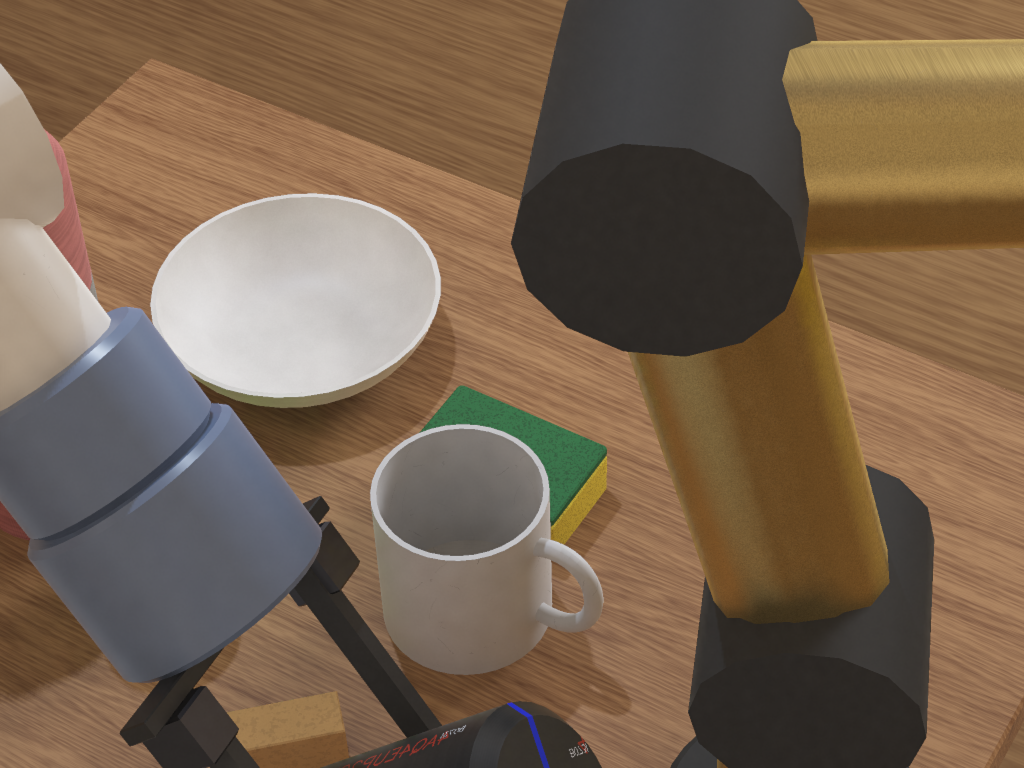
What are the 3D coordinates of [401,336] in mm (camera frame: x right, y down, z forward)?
(-65, -28, 1363)

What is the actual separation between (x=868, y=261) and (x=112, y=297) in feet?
4.307

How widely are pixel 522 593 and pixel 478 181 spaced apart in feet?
5.001

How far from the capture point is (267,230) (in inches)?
55.54

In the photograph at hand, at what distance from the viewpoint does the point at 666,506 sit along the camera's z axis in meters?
1.286

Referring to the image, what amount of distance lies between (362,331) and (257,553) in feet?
2.282

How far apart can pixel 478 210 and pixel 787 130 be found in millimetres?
687

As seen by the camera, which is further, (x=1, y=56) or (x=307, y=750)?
(x=1, y=56)

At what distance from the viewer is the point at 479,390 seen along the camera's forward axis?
53.18 inches

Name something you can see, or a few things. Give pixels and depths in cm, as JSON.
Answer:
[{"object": "bowl", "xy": [296, 299], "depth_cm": 140.1}, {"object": "mug", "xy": [464, 515], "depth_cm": 125.3}]

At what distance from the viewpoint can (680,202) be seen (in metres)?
0.761

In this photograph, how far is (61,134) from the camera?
8.999ft

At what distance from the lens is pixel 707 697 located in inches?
37.78

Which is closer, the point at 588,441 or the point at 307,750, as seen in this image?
the point at 307,750

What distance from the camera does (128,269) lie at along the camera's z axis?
1.429 metres

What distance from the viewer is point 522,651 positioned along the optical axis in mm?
1214

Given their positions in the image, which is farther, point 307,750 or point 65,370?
point 307,750

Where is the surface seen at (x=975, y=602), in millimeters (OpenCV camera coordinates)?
(248, 117, 1234)
